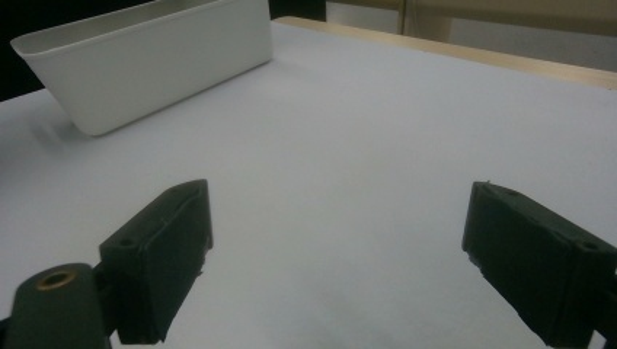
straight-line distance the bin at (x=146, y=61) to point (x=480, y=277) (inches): 14
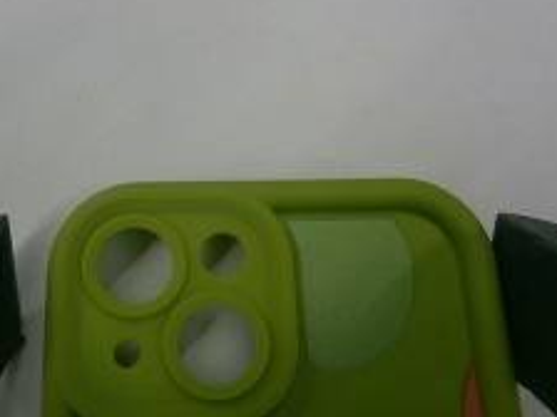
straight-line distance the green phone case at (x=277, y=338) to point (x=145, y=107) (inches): 2
